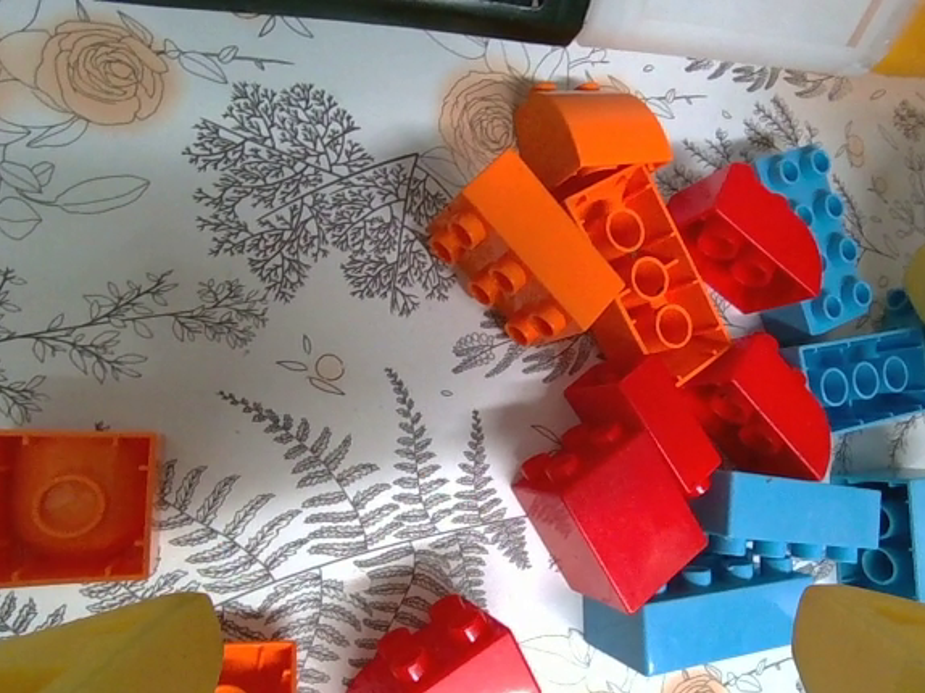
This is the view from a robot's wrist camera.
If this image were mirrored top-to-bottom, would the orange brick near <63, 503> then be to the right or left of the curved red brick near <434, 685>?
=> left
After a horizontal flip of the picture, which one should I tell a viewer is the leftmost, the curved red brick near <434, 685> or the orange brick near <63, 503>?
=> the curved red brick
